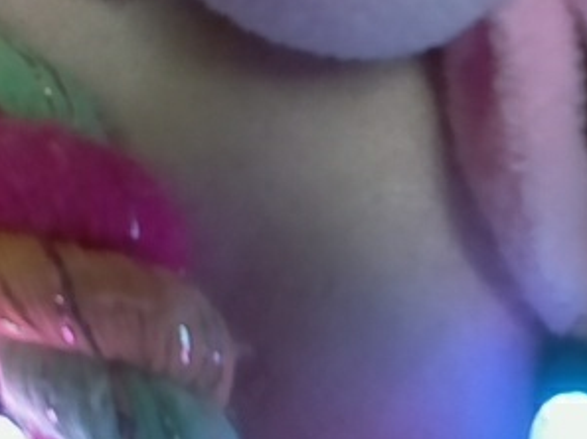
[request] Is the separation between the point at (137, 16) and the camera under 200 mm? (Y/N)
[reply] Y
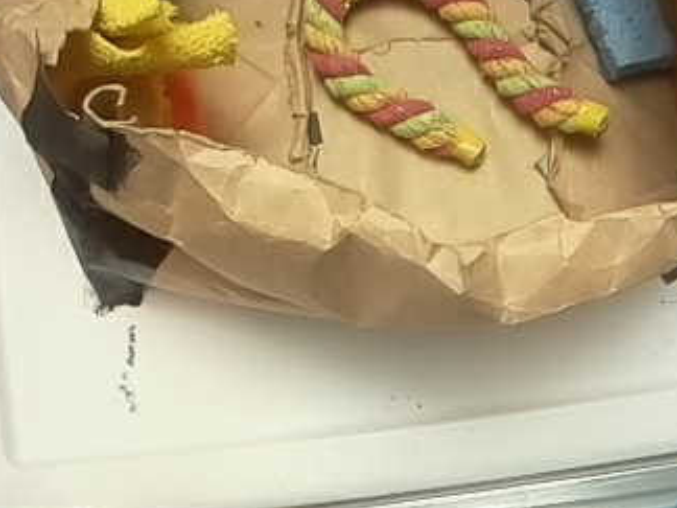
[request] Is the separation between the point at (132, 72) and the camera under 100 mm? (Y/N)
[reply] N
